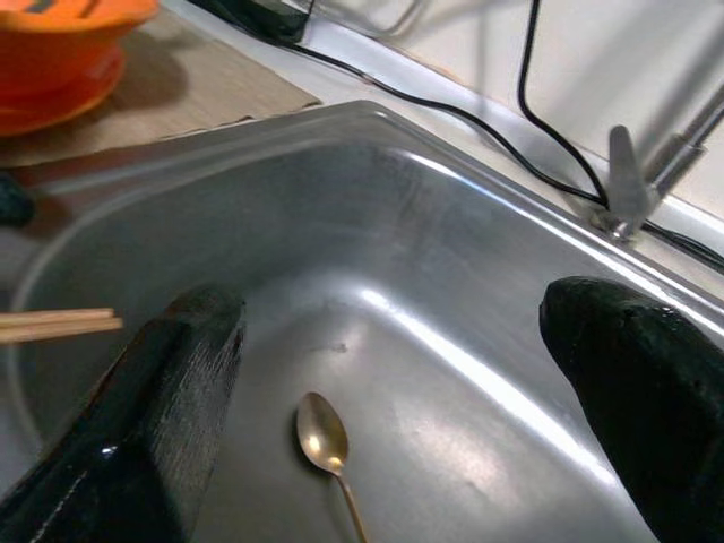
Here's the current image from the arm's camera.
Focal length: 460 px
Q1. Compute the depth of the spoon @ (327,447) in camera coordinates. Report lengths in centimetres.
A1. 36.0 centimetres

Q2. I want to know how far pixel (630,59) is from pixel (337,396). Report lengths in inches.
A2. 15.7 inches

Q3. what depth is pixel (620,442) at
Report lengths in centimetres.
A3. 7.9 centimetres

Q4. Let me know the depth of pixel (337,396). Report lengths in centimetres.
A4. 41.1 centimetres

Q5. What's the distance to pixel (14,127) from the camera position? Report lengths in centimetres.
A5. 23.1 centimetres

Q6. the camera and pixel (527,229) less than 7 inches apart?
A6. No

